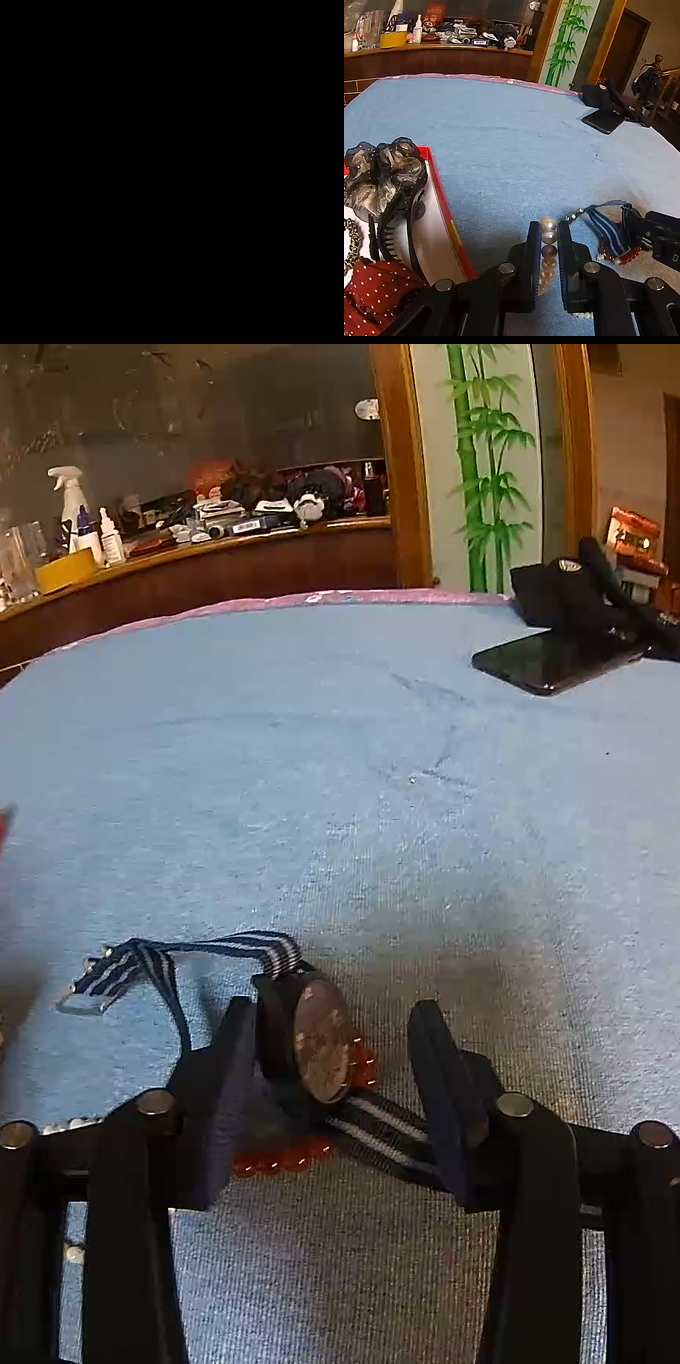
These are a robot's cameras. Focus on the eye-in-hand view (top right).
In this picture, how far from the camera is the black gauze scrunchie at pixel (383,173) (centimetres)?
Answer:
About 16.5 centimetres from the camera.
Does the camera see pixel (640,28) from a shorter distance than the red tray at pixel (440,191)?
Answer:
nope
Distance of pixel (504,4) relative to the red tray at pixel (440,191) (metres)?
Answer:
0.821 metres
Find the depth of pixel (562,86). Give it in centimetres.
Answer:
Approximately 92.4 centimetres.
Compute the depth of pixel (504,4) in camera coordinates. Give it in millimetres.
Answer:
That's 645 millimetres.
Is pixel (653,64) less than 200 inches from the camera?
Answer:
yep
